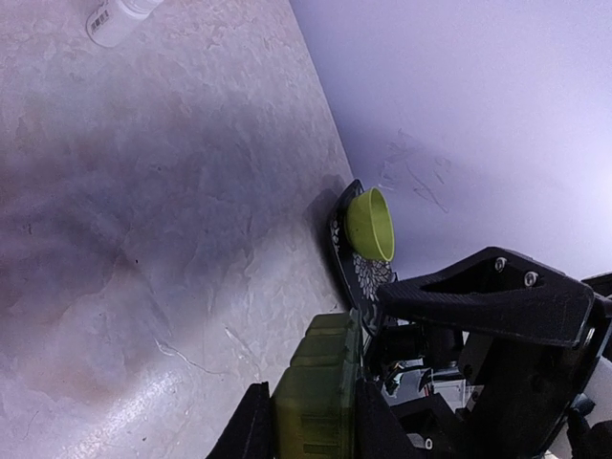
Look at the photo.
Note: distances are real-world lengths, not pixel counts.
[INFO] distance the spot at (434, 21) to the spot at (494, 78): 0.161 meters
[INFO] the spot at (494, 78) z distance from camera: 0.534 meters
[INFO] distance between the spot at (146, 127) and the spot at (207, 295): 0.134 meters
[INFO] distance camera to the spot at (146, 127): 0.222 meters
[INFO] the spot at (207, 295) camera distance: 0.243 meters
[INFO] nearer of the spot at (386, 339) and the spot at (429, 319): the spot at (429, 319)
